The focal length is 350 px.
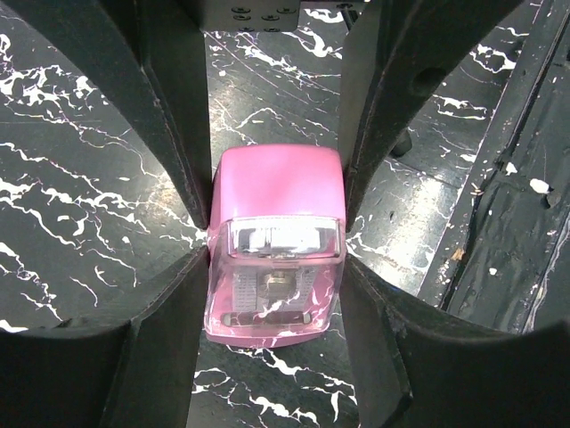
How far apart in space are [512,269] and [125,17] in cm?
34.3

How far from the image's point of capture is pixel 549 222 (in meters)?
0.308

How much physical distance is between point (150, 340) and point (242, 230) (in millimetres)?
42

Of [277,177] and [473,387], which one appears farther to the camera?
[277,177]

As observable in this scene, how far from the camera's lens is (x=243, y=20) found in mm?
123

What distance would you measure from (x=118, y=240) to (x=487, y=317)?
338 mm

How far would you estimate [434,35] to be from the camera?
70mm

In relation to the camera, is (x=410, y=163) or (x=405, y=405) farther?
(x=410, y=163)

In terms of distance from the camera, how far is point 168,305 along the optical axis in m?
0.090

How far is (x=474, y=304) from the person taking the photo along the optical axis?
0.988 feet

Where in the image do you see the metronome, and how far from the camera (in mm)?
(277,205), 107 mm

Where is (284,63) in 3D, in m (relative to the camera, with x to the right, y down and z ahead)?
(0.006, -0.154, 0.350)

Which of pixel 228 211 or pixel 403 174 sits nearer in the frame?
pixel 228 211

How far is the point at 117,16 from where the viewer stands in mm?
69

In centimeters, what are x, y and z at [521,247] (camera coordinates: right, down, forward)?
(21.6, 2.7, 30.6)

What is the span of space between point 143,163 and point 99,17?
0.289 m

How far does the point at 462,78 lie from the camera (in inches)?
13.23

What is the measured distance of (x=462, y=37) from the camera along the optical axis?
0.070 metres
